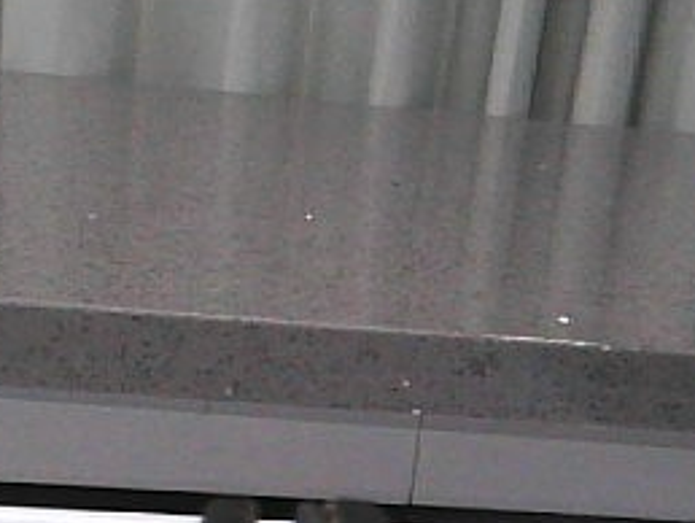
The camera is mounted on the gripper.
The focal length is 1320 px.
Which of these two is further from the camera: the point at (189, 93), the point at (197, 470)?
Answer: That's the point at (189, 93).
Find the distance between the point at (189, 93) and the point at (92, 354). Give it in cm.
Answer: Estimated: 60.9 cm.
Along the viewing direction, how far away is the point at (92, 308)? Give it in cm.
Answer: Around 56.5 cm.
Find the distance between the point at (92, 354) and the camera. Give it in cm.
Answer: I'd estimate 57.1 cm.
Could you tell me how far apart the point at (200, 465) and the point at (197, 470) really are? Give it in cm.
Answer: Somewhere around 0.3 cm.
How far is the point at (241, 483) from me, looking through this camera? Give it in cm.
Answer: That's 60.2 cm.
